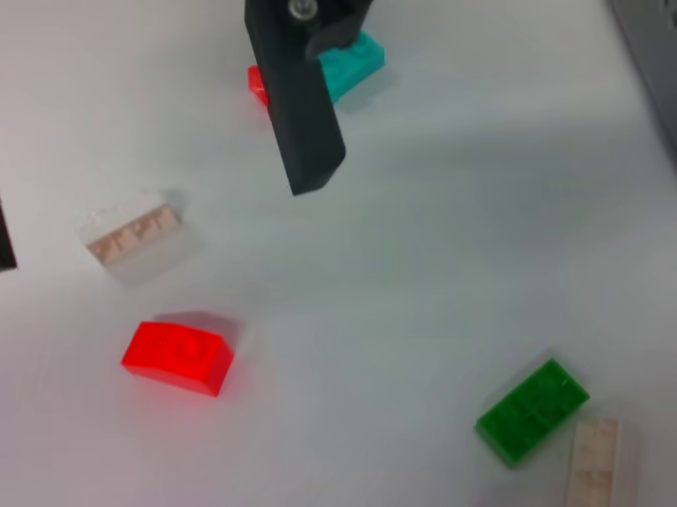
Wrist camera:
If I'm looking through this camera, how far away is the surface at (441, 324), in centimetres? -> Approx. 22 centimetres.
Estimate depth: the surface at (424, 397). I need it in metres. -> Approx. 0.21 metres.
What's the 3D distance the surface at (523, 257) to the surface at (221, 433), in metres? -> Approx. 0.12 metres.
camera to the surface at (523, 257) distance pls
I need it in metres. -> Approx. 0.23 metres.
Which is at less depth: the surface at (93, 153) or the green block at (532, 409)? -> The green block at (532, 409).
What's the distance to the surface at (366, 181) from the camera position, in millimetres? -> Approx. 245 millimetres.
